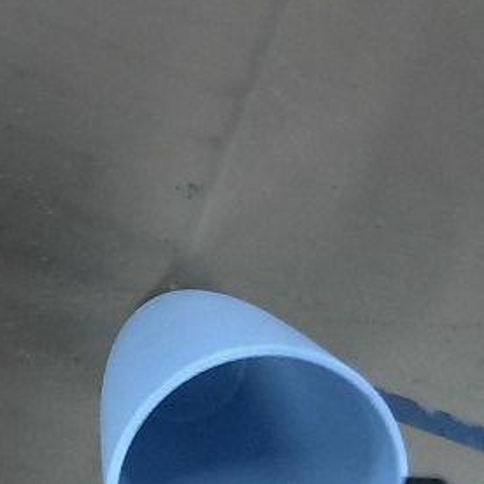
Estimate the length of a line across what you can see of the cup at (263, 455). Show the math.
Physical size: about 7.8 cm
Edges: (102, 455), (404, 455)
Size in the image = 404 - 102 = 302 px
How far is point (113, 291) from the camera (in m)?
0.301
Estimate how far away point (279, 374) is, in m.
0.286
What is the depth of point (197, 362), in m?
0.200
